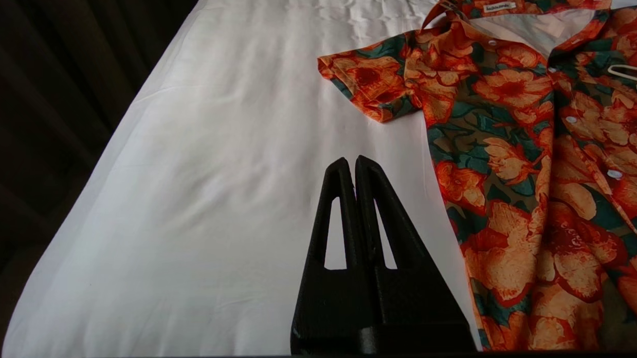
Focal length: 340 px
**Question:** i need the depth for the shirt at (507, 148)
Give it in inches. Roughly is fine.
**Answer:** That's 15 in.

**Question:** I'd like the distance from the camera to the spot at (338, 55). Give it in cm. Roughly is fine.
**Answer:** Somewhere near 53 cm.

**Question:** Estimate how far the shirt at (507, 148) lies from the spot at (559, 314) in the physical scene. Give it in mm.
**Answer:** The distance is about 182 mm.

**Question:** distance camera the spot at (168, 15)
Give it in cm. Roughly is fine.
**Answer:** Close to 150 cm.

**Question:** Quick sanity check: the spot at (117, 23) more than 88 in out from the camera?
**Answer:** No.

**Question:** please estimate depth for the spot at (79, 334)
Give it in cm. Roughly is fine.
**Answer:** Its depth is about 24 cm.

